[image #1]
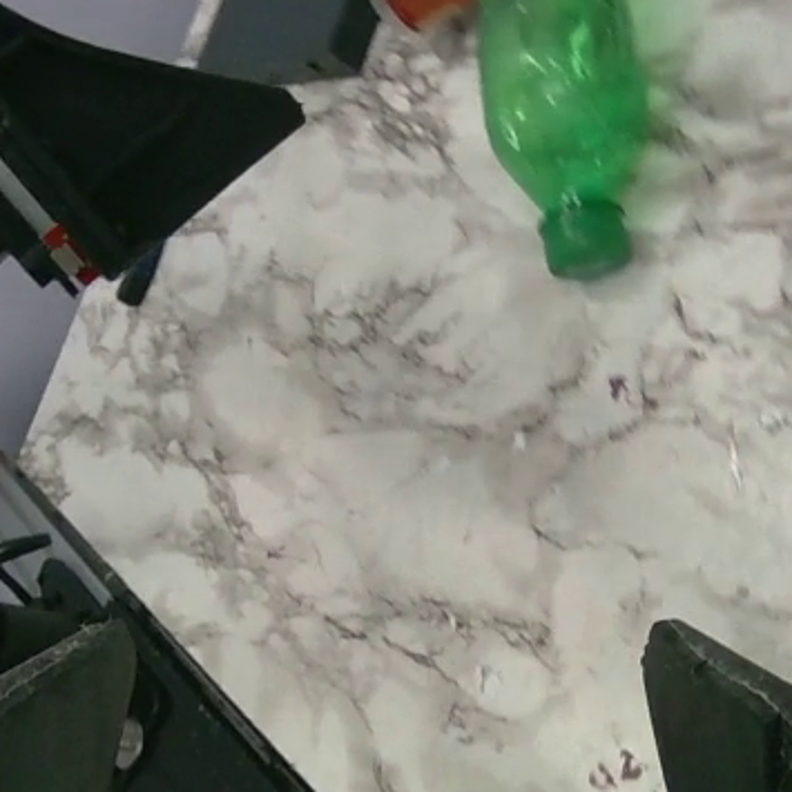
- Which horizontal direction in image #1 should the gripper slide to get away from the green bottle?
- Left.
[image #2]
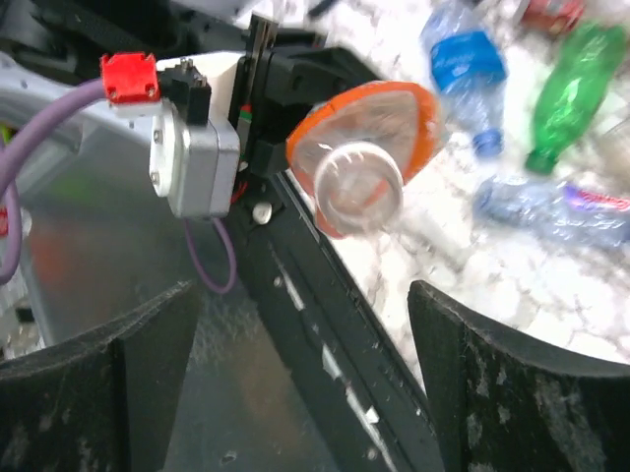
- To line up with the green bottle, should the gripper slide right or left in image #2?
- Right.
